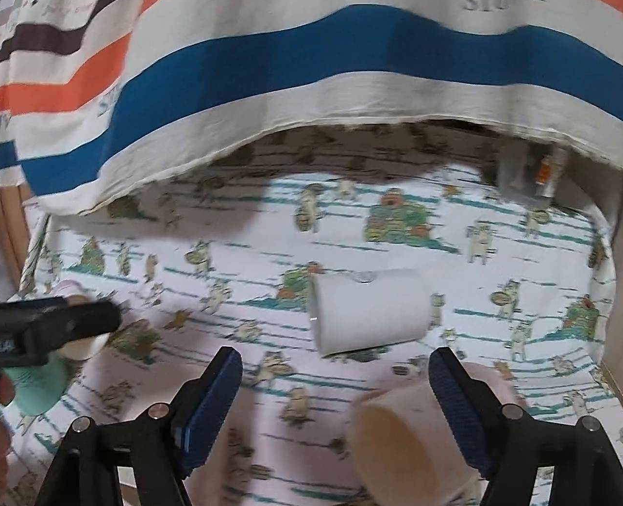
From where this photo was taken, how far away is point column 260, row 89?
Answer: 258 millimetres
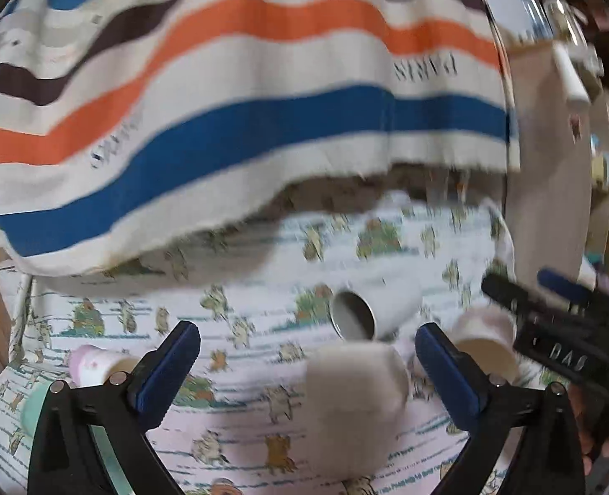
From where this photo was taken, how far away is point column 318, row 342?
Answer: 334 millimetres
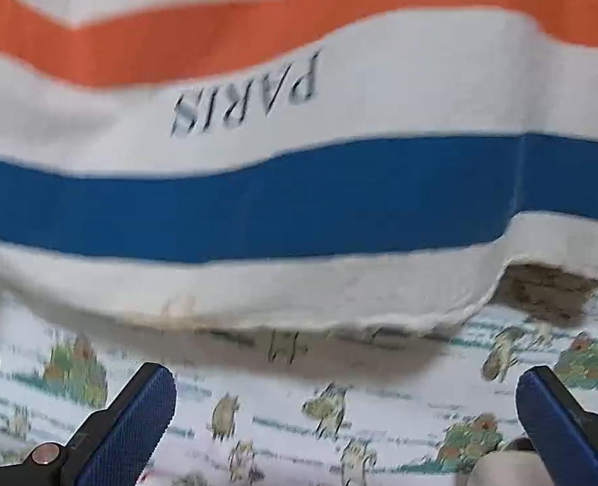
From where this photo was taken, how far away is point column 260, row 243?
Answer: 235 millimetres
